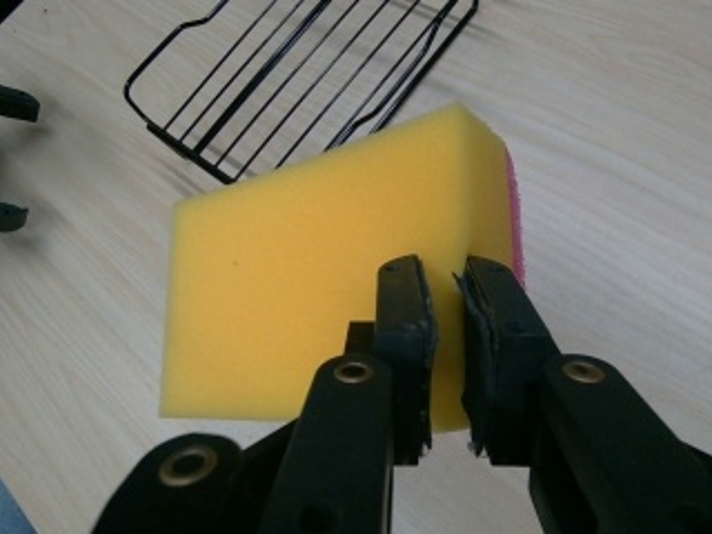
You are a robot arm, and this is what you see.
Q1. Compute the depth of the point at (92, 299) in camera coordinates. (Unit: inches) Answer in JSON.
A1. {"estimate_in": 13.1}

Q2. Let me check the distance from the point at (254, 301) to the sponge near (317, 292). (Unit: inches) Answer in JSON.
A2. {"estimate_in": 1.3}

